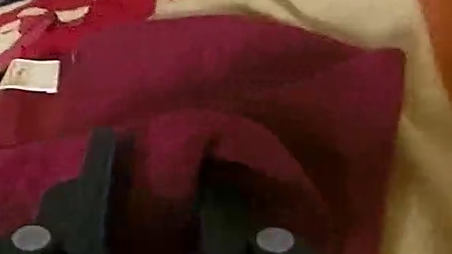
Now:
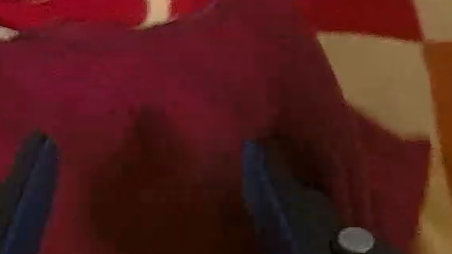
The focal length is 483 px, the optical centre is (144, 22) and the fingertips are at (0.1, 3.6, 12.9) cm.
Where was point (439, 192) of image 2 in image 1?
[441, 105]
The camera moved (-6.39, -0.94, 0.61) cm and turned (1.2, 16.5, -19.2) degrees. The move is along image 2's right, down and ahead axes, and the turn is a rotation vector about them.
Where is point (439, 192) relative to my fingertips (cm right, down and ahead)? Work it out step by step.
Same point in image 1: (441, 105)
Lens distortion: too large to triangulate
Estimated depth ~ 13.4 cm
Right of the camera ~ 10.0 cm
Down from the camera ~ 5.7 cm
Offset = (right, down, depth) - fingertips = (10.0, 5.7, 13.4) - (0.1, 3.6, 12.9) = (9.9, 2.1, 0.5) cm
Between the fingers? no
